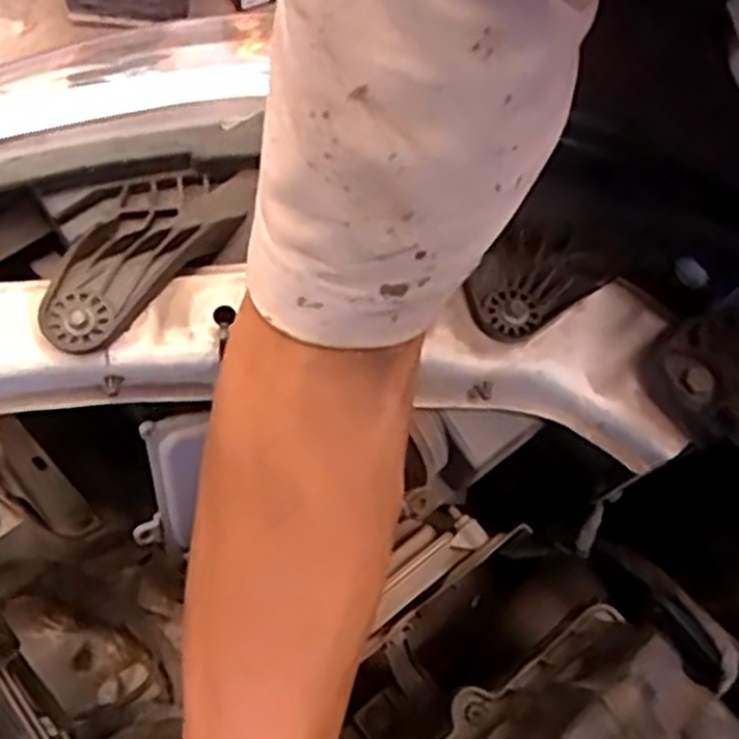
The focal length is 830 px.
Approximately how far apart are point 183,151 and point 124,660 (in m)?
0.378

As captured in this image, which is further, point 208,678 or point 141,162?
point 141,162

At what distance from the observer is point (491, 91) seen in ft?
0.707

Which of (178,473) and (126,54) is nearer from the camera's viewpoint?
(178,473)

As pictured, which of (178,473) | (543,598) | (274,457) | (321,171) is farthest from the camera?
(543,598)

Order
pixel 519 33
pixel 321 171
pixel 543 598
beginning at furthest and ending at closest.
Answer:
1. pixel 543 598
2. pixel 321 171
3. pixel 519 33

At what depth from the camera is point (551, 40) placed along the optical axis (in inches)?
8.34

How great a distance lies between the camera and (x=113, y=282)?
35.5 centimetres

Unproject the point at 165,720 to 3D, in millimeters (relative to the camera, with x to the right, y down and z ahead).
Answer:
(-135, 233, 540)

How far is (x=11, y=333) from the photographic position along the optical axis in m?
0.347

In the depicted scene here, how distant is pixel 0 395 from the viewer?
1.195 feet

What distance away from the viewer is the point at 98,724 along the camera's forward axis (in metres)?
0.517

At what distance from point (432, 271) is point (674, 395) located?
0.706 feet

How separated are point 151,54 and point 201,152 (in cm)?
135.1

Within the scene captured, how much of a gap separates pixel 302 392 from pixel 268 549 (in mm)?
55

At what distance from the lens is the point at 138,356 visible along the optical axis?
348 millimetres

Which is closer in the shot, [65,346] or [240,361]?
[240,361]

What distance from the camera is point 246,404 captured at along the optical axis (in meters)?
0.275

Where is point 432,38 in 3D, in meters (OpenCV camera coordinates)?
(0.015, -0.082, 0.208)

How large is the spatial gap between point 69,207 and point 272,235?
0.177 meters

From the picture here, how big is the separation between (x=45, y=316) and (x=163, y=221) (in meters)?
0.080

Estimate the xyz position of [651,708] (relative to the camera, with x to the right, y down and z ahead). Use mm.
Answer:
(135, 163, 406)

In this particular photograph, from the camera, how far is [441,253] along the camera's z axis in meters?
0.250
